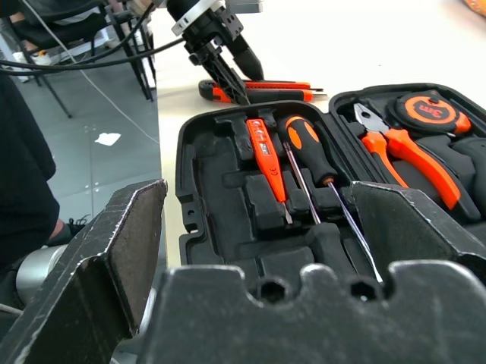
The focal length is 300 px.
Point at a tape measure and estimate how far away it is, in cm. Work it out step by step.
Location: (426, 111)
Edge pixels: (396, 111), (460, 111)
Size in pixels = 460 - 396 = 64 px
Actual size ≈ 5.9 cm
Distance = focal length × actual size / size in pixels = 300 × 5.9 / 64 = 27.7 cm
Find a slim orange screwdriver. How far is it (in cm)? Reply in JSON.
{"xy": [266, 155], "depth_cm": 26.2}
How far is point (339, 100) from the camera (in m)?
0.309
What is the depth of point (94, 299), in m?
0.059
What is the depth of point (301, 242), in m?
0.217
